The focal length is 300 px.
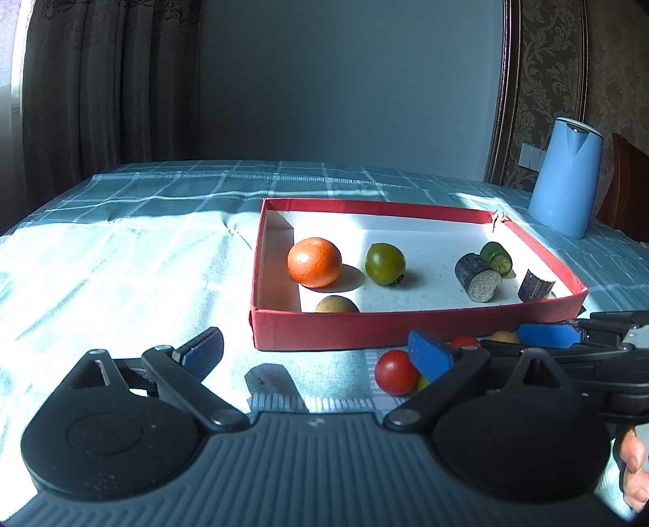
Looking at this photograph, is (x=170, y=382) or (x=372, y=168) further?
(x=372, y=168)

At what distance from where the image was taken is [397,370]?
0.15 meters

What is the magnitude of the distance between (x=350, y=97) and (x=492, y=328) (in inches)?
42.33

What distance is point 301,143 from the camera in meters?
1.16

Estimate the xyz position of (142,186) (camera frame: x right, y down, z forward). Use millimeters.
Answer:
(-293, -119, 437)

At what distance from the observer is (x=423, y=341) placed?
12.0cm

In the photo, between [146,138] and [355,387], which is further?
[146,138]

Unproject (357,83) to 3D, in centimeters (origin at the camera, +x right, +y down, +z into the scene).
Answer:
(15.4, -66.0, 100.8)

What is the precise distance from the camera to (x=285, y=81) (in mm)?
1049

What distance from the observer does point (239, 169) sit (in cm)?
55.6

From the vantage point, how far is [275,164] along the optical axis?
1.972ft

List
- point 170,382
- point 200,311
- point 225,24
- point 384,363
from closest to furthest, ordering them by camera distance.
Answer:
point 170,382, point 384,363, point 200,311, point 225,24

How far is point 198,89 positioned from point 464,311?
4.414ft

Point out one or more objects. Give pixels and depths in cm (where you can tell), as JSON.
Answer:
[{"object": "blue jug", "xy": [566, 178], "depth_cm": 42.1}, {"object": "red box", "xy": [365, 324], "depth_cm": 17.3}, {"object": "checked tablecloth", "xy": [122, 264], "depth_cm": 24.4}, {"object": "brown fruit", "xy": [503, 337]}]

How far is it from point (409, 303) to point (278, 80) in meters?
1.12

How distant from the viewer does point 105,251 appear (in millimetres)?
258

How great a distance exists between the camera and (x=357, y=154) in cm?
114.0

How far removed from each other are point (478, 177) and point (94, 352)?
48.77 inches
